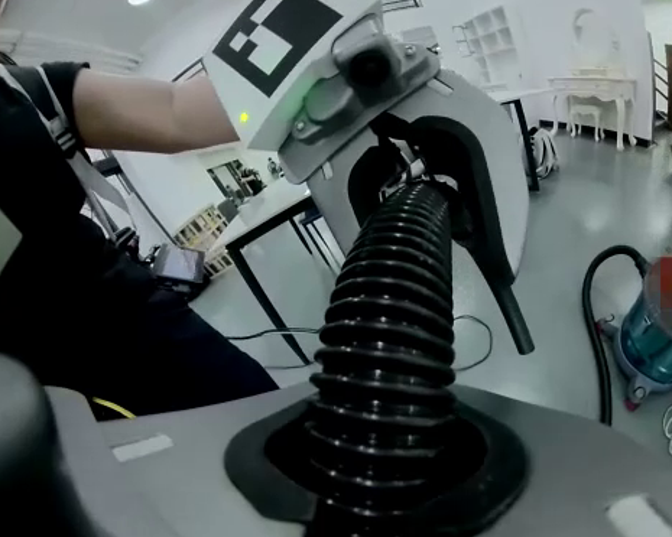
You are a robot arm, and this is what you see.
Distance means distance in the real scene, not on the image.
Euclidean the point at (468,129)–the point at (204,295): 3.48 m
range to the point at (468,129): 0.08 m
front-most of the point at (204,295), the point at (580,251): the point at (580,251)
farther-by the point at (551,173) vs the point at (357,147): 1.14 m
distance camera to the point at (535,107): 1.89 m
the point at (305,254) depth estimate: 2.18 m
